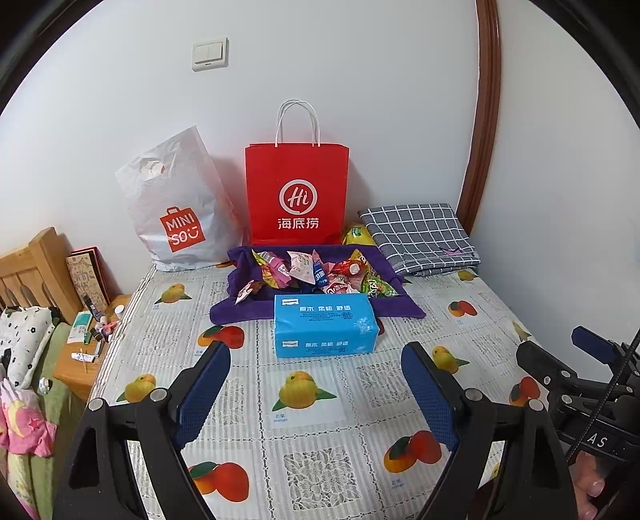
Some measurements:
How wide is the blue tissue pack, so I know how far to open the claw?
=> 97 mm
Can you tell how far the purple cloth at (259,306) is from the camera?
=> 410 mm.
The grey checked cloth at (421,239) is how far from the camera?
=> That's 632 mm.
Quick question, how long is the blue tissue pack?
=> I'd say 149 mm.
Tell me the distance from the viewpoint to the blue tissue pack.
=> Depth: 343 mm.
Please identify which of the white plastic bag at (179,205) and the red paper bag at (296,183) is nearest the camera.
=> The white plastic bag is in front.
